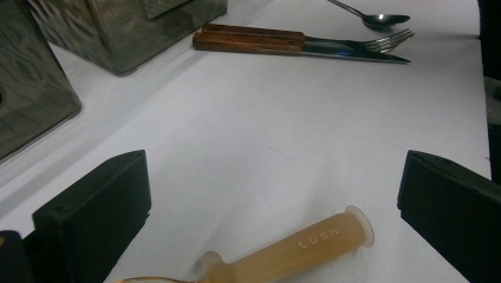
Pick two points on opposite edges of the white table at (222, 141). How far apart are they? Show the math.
True size ≈ 31.3 cm
Edge pixels: (36, 141), (487, 141)
Size in the image = 487 - 36 = 451 px
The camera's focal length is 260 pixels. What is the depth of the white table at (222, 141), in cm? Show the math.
Distance from the camera = focal length · true size / size in the image = 260 · 31.3 / 451 = 18.0 cm
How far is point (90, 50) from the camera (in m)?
0.197
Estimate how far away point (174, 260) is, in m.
0.123
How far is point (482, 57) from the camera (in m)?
0.291
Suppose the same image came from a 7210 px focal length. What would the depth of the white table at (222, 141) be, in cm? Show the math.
Distance from the camera = focal length · true size / size in the image = 7210 · 31.3 / 451 = 500.4 cm
